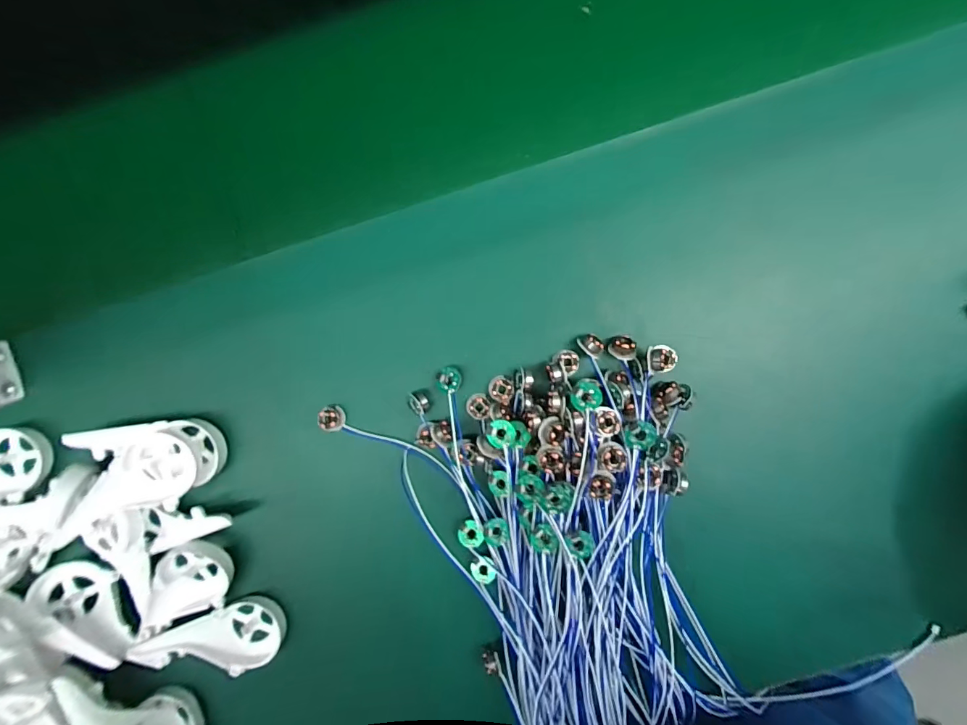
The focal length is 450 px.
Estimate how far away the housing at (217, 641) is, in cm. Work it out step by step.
Edges: (131, 662), (277, 603)
Physical span ≈ 10.5 cm
Span in pixels = sqrt((277 - 131)^2 + (662 - 603)^2) = 157 px
Depth = focal length * physical span / span in pixels = 450 * 10.5 / 157 = 30.1 cm
